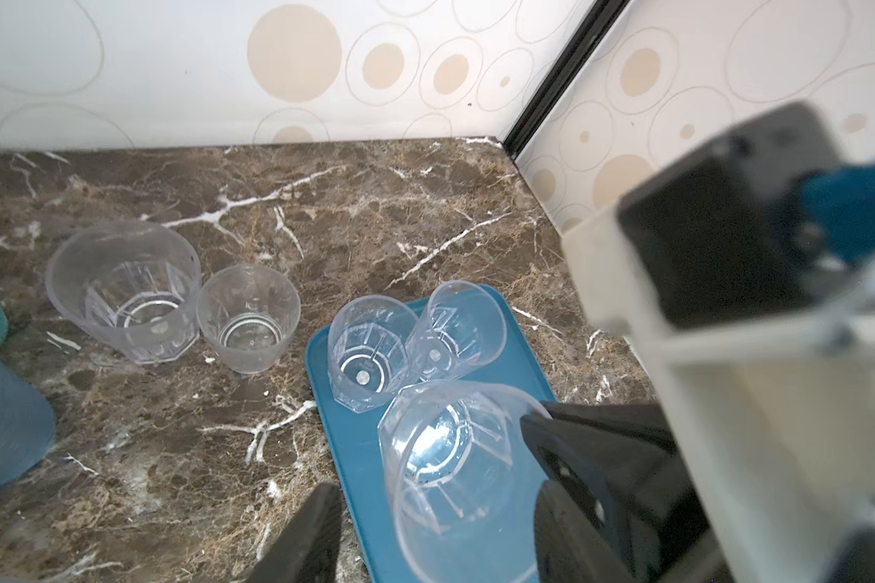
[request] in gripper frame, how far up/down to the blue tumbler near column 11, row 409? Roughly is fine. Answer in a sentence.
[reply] In the tool frame, the vertical correction needed to align with the blue tumbler near column 11, row 409 is 6 cm down.
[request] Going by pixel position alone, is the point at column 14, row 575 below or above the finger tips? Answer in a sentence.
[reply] The point at column 14, row 575 appears below the finger tips in the photo.
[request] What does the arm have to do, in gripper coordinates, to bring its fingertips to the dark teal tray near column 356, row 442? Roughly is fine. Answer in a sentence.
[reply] Move the gripper 8 cm to the left, 18 cm down and 18 cm forward.
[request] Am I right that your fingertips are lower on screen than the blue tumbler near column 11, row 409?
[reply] Yes.
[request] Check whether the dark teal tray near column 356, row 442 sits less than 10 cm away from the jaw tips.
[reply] No.
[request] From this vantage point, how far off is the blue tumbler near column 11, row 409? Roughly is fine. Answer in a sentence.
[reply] I'd estimate 21 cm.
